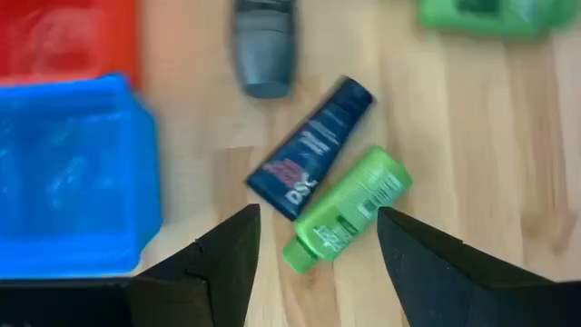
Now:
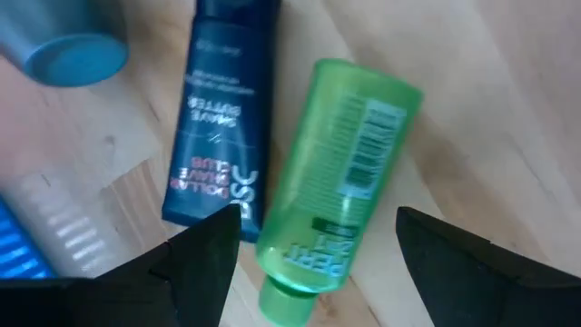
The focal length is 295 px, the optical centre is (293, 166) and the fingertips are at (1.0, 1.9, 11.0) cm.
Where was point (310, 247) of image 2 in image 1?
[330, 229]
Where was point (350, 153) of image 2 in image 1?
[371, 193]
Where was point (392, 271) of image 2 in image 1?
[358, 268]
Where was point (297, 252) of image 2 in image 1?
[322, 229]
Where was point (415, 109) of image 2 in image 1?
[406, 187]
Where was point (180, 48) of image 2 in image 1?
[305, 102]
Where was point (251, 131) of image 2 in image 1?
[326, 160]
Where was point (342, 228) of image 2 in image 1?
[350, 227]
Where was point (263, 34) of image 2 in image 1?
[353, 120]
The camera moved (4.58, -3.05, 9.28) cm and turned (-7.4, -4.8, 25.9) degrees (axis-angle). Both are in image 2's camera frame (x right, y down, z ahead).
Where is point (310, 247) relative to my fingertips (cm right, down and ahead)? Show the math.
In image 1: (330, 229)
Lens distortion: small
Without the rotation = (330, 229) rotated by (7.4, 4.8, -25.9) degrees = (369, 164)
Disparity in y = 164 - 247 = -83 px
Pixels from centre = 164 - 166 = -2 px
Depth = (focal length * move down - pixels from centre * move ahead) / disparity = (295 * (-3.05) - (-2) * 9.28) / (-83) = (-899.75 - (-18.56)) / (-83) = -881.19 / (-83) = 10.6 cm
Right of the camera = (x - centre x) * depth / focal length = (310 - 293) * 10.6 / 295 = 0.6 cm
Down from the camera = (y - centre y) * depth / focal length = (247 - 166) * 10.6 / 295 = 2.9 cm
From the fingertips = (right, down, depth) - fingertips = (0.6, 2.9, 10.6) - (1.0, 1.9, 11.0) = (-0.4, 1.0, -0.4) cm
Would the fingertips close on that exact spot? yes
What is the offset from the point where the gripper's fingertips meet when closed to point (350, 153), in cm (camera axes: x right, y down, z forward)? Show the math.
In image 1: (371, 193)
Lens distortion: small
Without the rotation = (371, 193) rotated by (7.4, 4.8, -25.9) degrees = (393, 113)
Disparity in x = 393 - 350 = 43 px
Pixels from centre = 393 - 293 = 100 px
Depth = (focal length * move right - pixels from centre * move ahead) / disparity = (295 * 4.58 - 100 * 9.28) / 43 = (1351.1 - 928) / 43 = 423.1 / 43 = 9.8 cm
Right of the camera = (x - centre x) * depth / focal length = (350 - 293) * 9.8 / 295 = 1.9 cm
Down from the camera = (y - centre y) * depth / focal length = (153 - 166) * 9.8 / 295 = -0.4 cm
From the fingertips = (right, down, depth) - fingertips = (1.9, -0.4, 9.8) - (1.0, 1.9, 11.0) = (0.9, -2.3, -1.2) cm
Would the fingertips close on that exact spot? no
